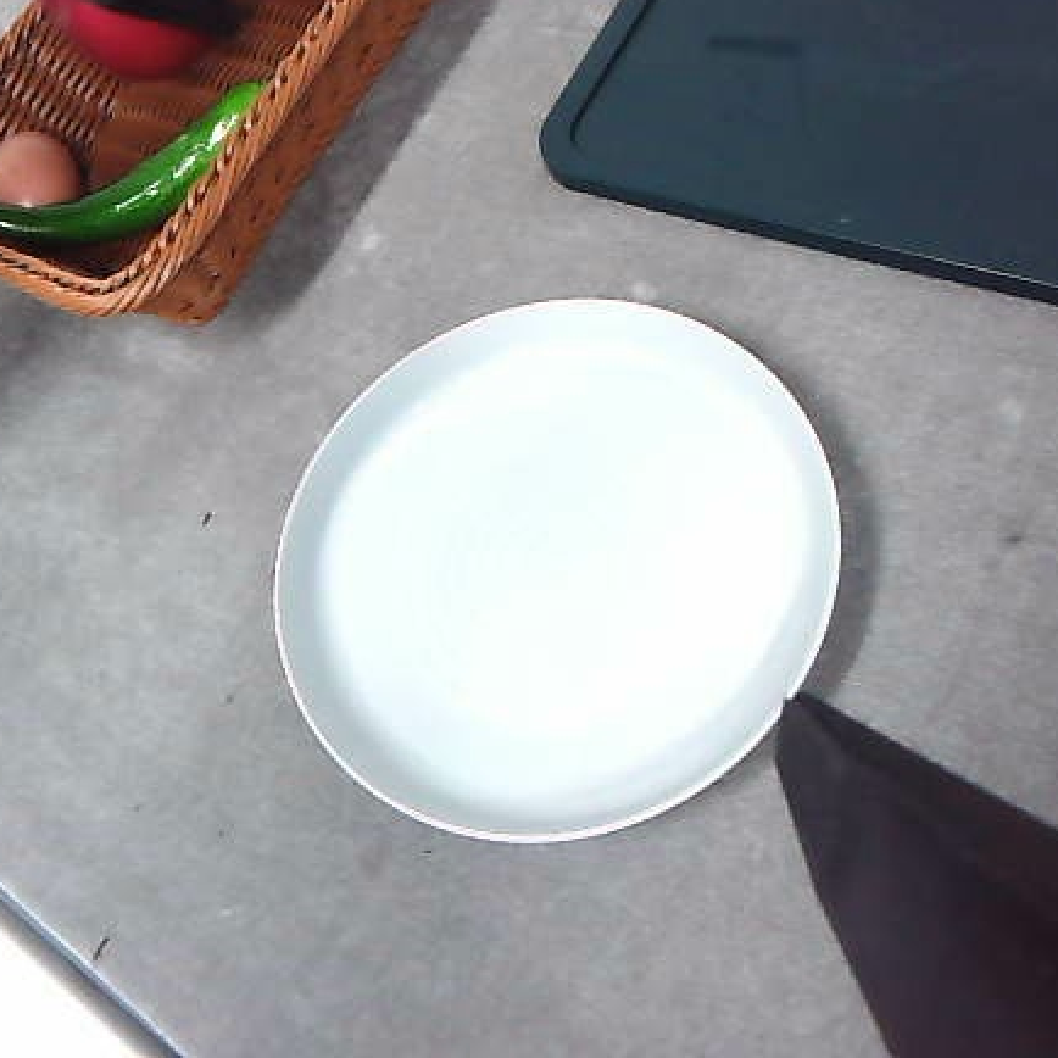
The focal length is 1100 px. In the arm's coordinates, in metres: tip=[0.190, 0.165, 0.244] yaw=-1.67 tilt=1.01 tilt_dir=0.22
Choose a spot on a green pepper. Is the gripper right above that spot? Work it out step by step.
Green pepper: pixel (123, 191)
Spot straight below the gripper: (750, 987)
Offset right in the image: about -0.207 m
Offset up in the image: about 0.332 m
Image right, in the arm's axes = (cos(yaw), sin(yaw)) = (cos(-1.67), sin(-1.67)) = (-0.099, -0.995)
Image up, in the arm's axes = (-sin(yaw), cos(yaw)) = (0.995, -0.099)
Move = offset right * image right + offset up * image up = -0.207 * (-0.099, -0.995) + 0.332 * (0.995, -0.099) = (0.351, 0.173) m
Goal = tip + move = (0.190, 0.165) + (0.351, 0.173) = (0.541, 0.338) m
Length of the move = sqrt(0.351^2 + 0.173^2) = 0.391 m
Lined up (within 0.02 m)? 0.391 >= 0.02, so no
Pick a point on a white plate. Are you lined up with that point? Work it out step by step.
White plate: pixel (561, 559)
Spot straight below the gripper: (750, 987)
Offset right in the image: about -0.035 m
Offset up in the image: about 0.128 m
Image right, in the arm's axes = (cos(yaw), sin(yaw)) = (cos(-1.67), sin(-1.67)) = (-0.099, -0.995)
Image up, in the arm's axes = (-sin(yaw), cos(yaw)) = (0.995, -0.099)
Move = offset right * image right + offset up * image up = -0.035 * (-0.099, -0.995) + 0.128 * (0.995, -0.099) = (0.131, 0.022) m
Goal = tip + move = (0.190, 0.165) + (0.131, 0.022) = (0.321, 0.187) m
Length of the move = sqrt(0.131^2 + 0.022^2) = 0.133 m
Lined up (within 0.02 m)? 0.133 >= 0.02, so no
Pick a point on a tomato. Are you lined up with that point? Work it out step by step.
Tomato: pixel (130, 40)
Spot straight below the gripper: (750, 987)
Offset right in the image: about -0.181 m
Offset up in the image: about 0.379 m
Image right, in the arm's axes = (cos(yaw), sin(yaw)) = (cos(-1.67), sin(-1.67)) = (-0.099, -0.995)
Image up, in the arm's axes = (-sin(yaw), cos(yaw)) = (0.995, -0.099)
Move = offset right * image right + offset up * image up = -0.181 * (-0.099, -0.995) + 0.379 * (0.995, -0.099) = (0.395, 0.143) m
Goal = tip + move = (0.190, 0.165) + (0.395, 0.143) = (0.585, 0.308) m
Length of the move = sqrt(0.395^2 + 0.143^2) = 0.420 m
Lined up (within 0.02 m)? 0.420 >= 0.02, so no
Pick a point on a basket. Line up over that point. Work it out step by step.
Basket: pixel (186, 254)
Spot straight below the gripper: (750, 987)
Offset right in the image: about -0.154 m
Offset up in the image: about 0.259 m
Image right, in the arm's axes = (cos(yaw), sin(yaw)) = (cos(-1.67), sin(-1.67)) = (-0.099, -0.995)
Image up, in the arm's axes = (-sin(yaw), cos(yaw)) = (0.995, -0.099)
Move = offset right * image right + offset up * image up = -0.154 * (-0.099, -0.995) + 0.259 * (0.995, -0.099) = (0.273, 0.128) m
Goal = tip + move = (0.190, 0.165) + (0.273, 0.128) = (0.463, 0.293) m
Length of the move = sqrt(0.273^2 + 0.128^2) = 0.302 m
Lined up before the move (within 0.02 m)? 0.302 >= 0.02, so no
